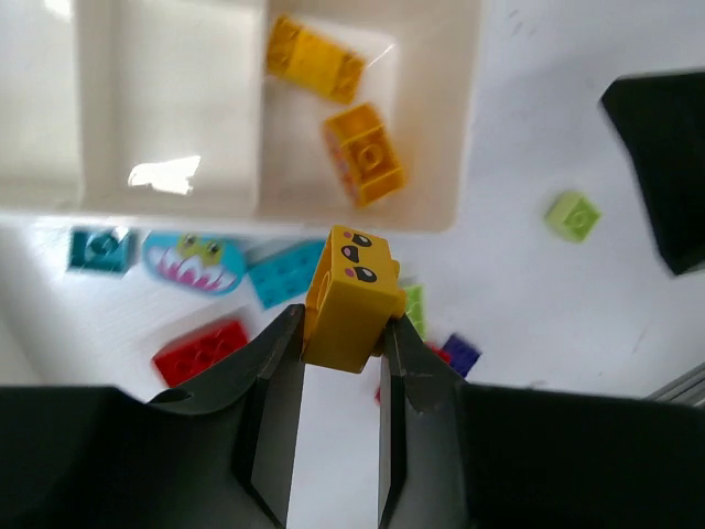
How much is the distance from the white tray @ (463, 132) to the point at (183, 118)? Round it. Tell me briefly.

Close to 18 cm.

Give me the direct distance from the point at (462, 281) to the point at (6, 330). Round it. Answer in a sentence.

My estimate is 33 cm.

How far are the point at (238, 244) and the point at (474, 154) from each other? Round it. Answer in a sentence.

It's about 20 cm.

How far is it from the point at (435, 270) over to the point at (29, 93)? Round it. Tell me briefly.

30 cm

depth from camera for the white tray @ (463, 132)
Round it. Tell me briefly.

Close to 24 cm.

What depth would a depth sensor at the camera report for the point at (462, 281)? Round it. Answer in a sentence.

The depth is 37 cm.

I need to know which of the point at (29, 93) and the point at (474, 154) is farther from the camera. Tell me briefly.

Looks like the point at (474, 154).

